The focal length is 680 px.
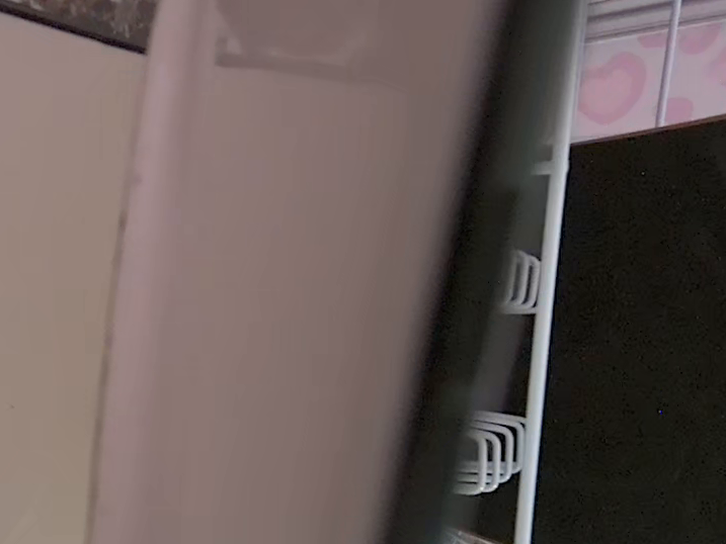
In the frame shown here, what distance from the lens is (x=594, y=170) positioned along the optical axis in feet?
1.36

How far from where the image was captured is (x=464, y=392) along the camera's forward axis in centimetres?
6.1

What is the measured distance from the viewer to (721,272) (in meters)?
0.37

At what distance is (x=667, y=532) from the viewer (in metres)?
0.36

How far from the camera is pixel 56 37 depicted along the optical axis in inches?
7.45

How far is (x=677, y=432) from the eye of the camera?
0.37 m

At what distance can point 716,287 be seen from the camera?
370 millimetres

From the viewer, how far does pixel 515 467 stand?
377 millimetres
